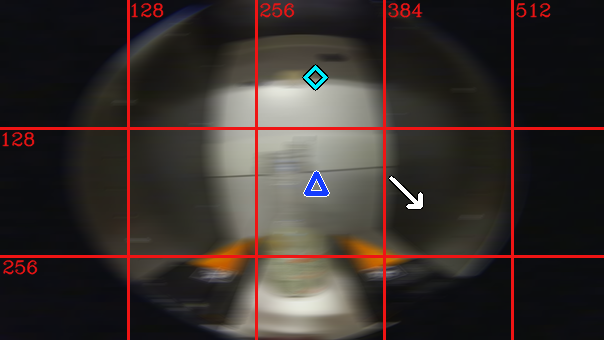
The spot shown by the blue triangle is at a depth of 25.9 centimetres.
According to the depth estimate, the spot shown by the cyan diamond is 25.0 centimetres from the camera.
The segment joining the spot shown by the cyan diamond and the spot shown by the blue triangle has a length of 23.9 centimetres.
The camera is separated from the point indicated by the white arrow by 17.6 centimetres.
